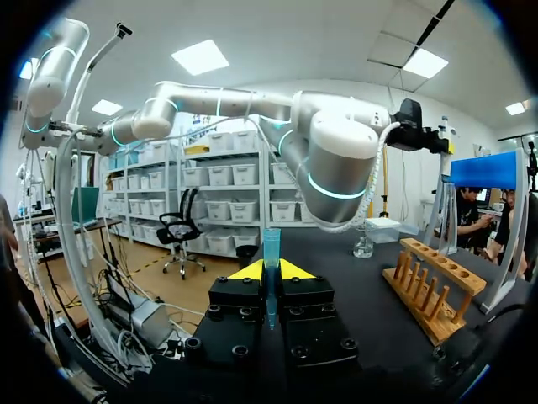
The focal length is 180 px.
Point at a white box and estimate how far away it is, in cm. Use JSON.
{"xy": [245, 172], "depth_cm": 200.1}
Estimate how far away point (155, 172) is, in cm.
222.1
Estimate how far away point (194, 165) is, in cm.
257.8
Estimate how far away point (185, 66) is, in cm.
169.6
